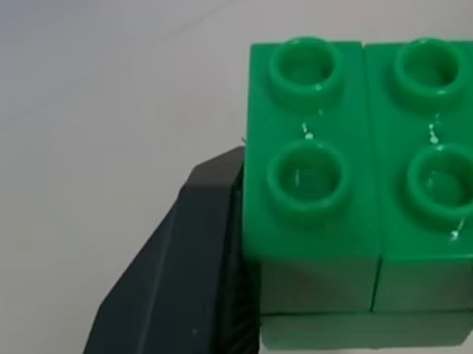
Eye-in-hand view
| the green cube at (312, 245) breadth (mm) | 16 |
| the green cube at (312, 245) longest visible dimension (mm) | 36 |
